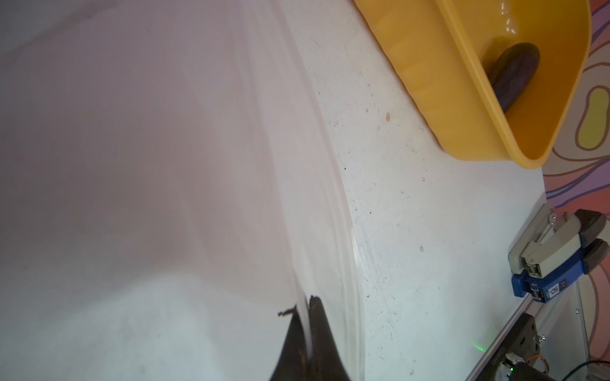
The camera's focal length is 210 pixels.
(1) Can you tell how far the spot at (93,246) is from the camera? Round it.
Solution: Depth: 11 cm.
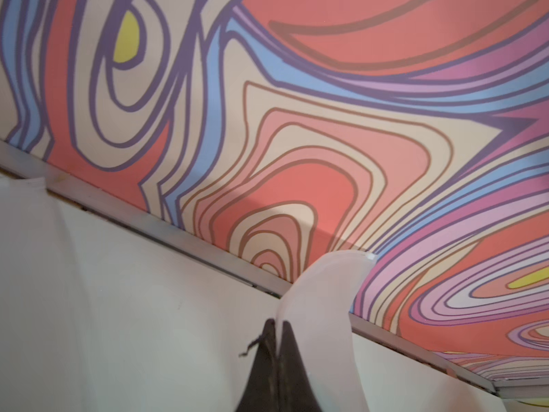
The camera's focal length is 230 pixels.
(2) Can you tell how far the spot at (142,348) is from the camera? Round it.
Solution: Depth: 18 cm.
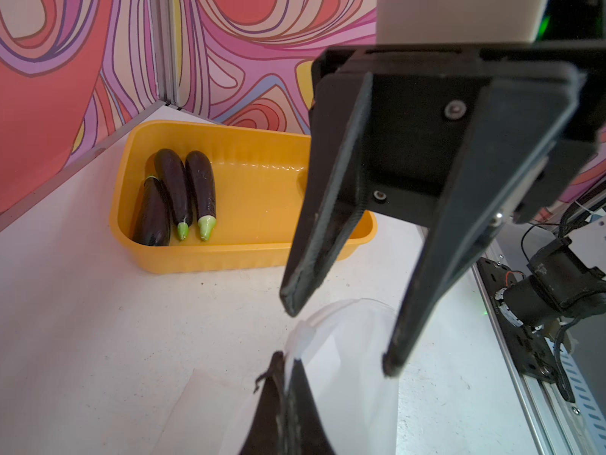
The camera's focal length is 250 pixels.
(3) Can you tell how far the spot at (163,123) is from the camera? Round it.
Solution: Depth: 39 cm.
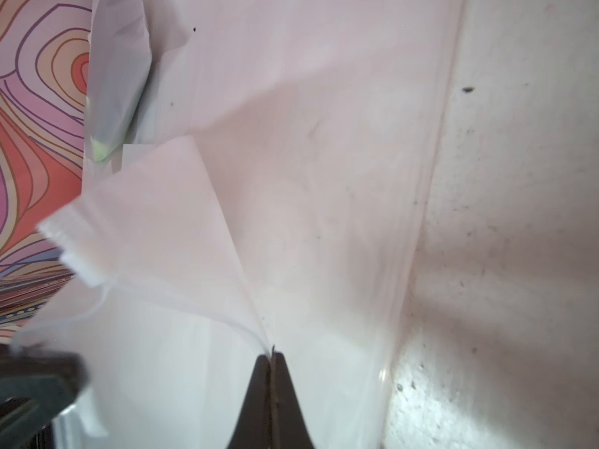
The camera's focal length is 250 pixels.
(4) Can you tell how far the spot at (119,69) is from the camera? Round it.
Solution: Depth: 25 cm.
